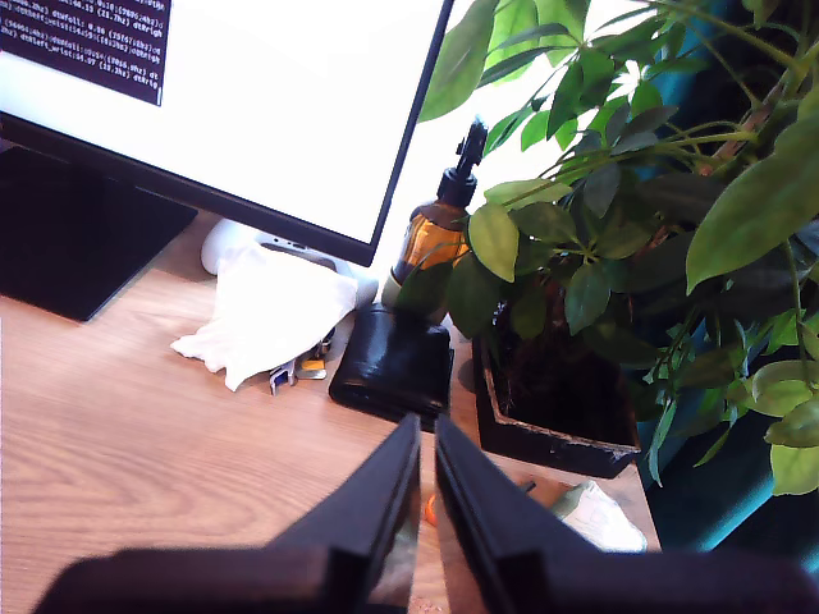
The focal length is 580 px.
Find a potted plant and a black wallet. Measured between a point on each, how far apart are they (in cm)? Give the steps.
Potted plant: pixel (655, 252), depth ≈ 33.7 cm
Black wallet: pixel (393, 371), depth ≈ 46.3 cm
Offset in the image plane ≈ 17.7 cm
Depth offset = 46.3 - 33.7 = 12.6 cm
Straight-line distance = sqrt(offset in the image plane^2 + depth offset^2) = sqrt(17.7^2 + 12.6^2) = 21.7 cm
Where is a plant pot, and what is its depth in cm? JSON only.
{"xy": [602, 457], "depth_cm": 45.2}
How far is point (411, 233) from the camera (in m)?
0.504
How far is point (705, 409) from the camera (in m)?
0.392
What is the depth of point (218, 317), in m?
0.450
